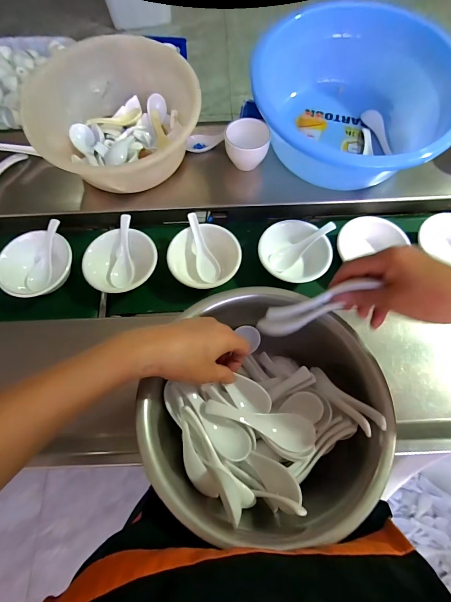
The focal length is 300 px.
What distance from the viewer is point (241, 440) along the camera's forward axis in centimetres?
32.2

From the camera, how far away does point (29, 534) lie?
3.589 feet

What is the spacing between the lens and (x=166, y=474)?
27.8 centimetres

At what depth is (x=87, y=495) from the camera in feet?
3.732

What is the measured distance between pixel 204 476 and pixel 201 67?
2.588 meters

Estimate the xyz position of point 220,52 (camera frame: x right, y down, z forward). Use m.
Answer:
(-0.037, -1.741, 2.127)

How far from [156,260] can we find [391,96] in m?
0.513

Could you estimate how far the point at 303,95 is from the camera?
571mm

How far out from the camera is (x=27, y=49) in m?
1.463

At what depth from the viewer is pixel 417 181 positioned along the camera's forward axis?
579 millimetres

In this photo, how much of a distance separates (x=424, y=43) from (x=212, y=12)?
7.865 ft

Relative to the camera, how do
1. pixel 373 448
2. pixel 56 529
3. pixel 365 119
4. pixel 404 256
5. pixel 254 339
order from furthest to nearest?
pixel 56 529 → pixel 365 119 → pixel 254 339 → pixel 373 448 → pixel 404 256

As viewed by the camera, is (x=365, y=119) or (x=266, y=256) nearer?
(x=266, y=256)

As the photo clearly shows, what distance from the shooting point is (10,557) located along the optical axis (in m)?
1.038

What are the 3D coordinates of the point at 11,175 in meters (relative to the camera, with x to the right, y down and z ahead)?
(-0.394, -0.231, 0.557)

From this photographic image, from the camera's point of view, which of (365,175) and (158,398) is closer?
(158,398)

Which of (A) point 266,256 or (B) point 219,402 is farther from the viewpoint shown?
(A) point 266,256

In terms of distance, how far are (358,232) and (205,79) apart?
213.5 centimetres

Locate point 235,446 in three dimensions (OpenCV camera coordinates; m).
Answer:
(0.010, 0.152, 0.318)

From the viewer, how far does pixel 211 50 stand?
2143 mm

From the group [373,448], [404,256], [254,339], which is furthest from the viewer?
[254,339]

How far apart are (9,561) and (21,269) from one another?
3.794 feet

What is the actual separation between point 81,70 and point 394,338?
2.204 feet
